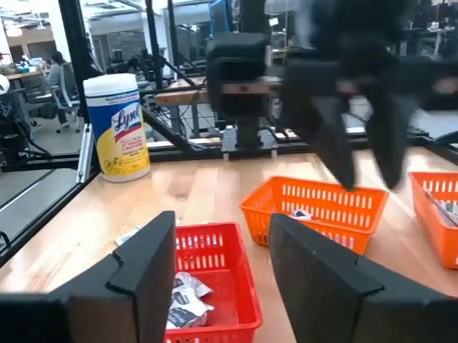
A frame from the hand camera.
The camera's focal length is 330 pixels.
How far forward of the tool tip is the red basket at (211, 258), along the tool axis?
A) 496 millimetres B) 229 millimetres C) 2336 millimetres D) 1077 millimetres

B

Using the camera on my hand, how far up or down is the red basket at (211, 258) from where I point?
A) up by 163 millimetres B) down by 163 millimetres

B

